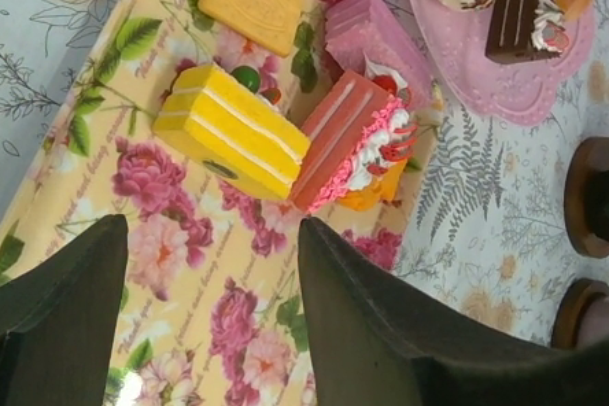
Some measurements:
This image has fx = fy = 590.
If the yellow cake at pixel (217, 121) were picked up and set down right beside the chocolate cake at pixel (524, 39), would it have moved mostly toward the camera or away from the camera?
Away from the camera
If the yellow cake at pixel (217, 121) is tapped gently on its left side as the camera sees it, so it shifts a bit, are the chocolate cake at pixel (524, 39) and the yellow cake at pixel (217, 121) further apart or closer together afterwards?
Closer together
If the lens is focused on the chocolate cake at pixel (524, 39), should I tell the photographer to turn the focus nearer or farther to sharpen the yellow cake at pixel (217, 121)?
Nearer
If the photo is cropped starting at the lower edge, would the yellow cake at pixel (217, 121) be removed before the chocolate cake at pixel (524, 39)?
Yes
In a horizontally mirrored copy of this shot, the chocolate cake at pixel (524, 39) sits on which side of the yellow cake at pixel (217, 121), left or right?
Left
